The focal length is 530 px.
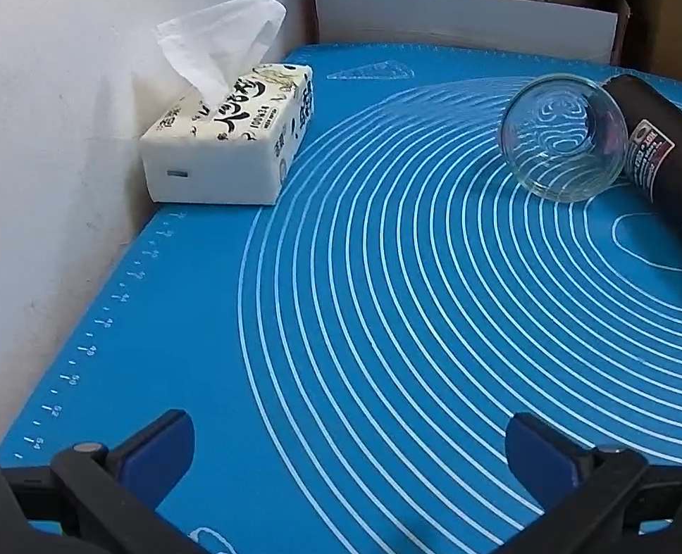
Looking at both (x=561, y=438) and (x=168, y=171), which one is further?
(x=168, y=171)

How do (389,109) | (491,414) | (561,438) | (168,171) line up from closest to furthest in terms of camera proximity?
(561,438), (491,414), (168,171), (389,109)

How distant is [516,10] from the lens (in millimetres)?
518

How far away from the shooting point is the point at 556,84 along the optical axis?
0.292 meters

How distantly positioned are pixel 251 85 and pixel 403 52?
11.00 inches

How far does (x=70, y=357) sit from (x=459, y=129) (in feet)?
1.067

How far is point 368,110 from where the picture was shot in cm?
43.4

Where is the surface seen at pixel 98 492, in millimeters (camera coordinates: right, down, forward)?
(-41, 36, 77)

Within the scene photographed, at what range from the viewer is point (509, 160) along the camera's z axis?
31.8 centimetres

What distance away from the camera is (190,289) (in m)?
0.280

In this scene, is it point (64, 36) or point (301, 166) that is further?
point (301, 166)

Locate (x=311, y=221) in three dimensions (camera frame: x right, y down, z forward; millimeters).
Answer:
(-18, -34, 320)

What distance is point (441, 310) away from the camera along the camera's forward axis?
0.843 ft

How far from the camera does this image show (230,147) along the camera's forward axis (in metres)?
0.305

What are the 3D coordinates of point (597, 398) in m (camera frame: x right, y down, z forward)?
(0.115, 0.054, 0.210)

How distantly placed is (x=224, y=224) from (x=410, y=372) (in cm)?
15.9

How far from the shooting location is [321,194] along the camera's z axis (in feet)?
1.117

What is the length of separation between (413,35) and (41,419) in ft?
1.825

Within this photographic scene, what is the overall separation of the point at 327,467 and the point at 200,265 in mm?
148

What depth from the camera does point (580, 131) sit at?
338mm

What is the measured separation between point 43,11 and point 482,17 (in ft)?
1.562

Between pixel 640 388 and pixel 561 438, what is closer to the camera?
pixel 561 438

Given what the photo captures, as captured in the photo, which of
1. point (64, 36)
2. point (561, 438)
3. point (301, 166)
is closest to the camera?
point (561, 438)
